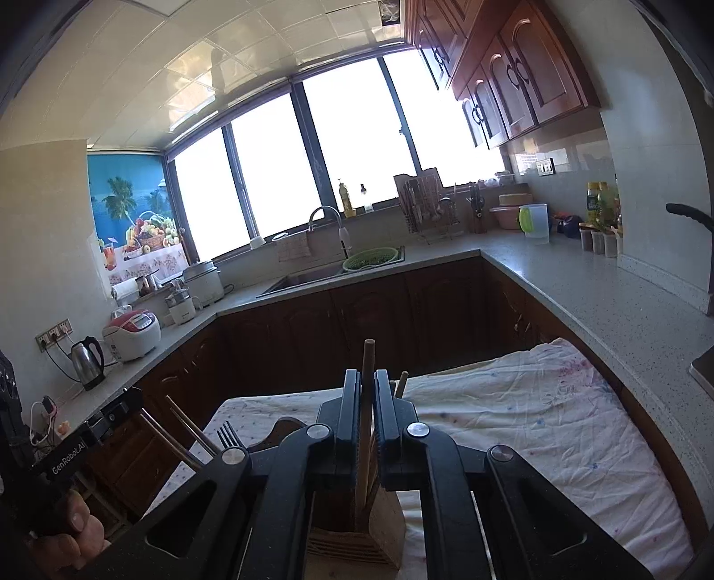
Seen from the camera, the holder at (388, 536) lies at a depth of 0.18 meters.
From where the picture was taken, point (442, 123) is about 1.53 meters away.
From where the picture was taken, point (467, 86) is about 1.08 meters away.
